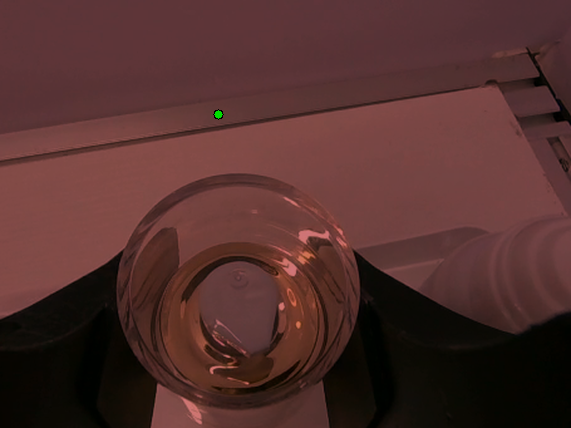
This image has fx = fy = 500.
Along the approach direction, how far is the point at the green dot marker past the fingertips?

0.157 metres

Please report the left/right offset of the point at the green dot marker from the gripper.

0.014 metres to the left

